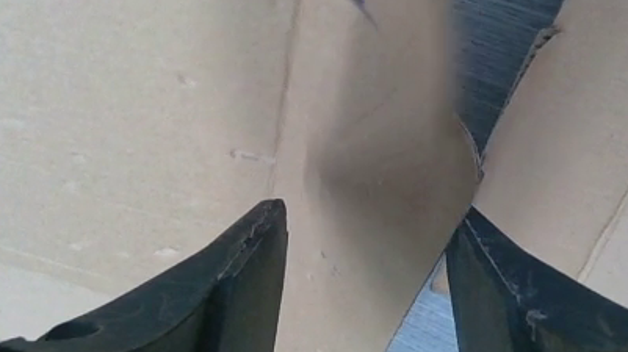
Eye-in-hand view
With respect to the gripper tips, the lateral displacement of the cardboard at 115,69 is 10.4cm to the left.
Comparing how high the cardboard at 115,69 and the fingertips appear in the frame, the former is higher.
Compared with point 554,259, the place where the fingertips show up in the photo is higher.
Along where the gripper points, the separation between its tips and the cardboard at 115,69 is 10.4cm.
